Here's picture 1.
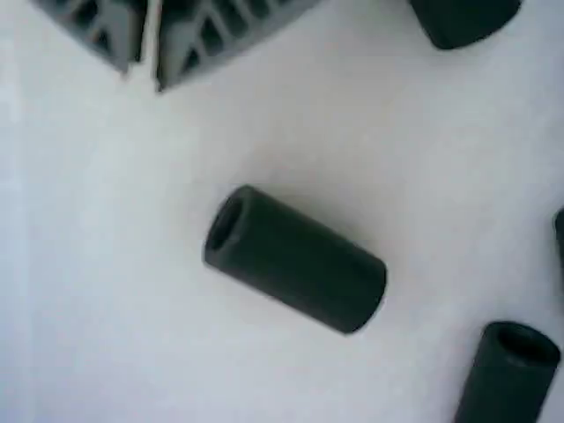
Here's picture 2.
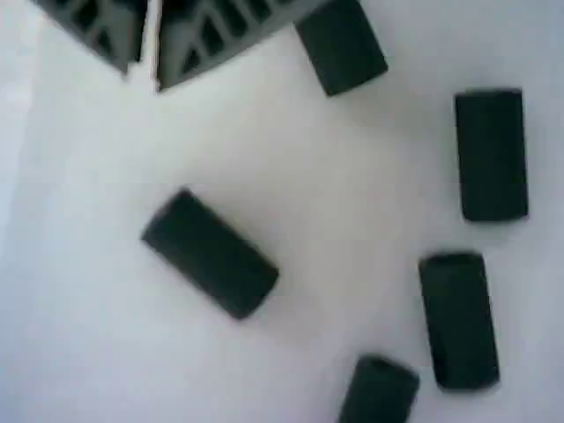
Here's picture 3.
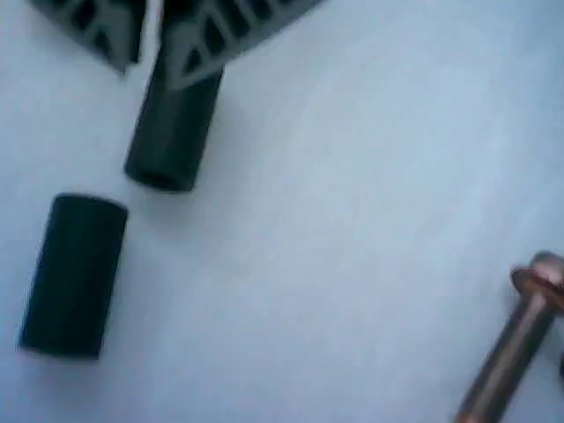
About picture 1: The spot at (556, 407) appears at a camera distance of 5.9 inches.
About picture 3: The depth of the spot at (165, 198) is 9.8 inches.
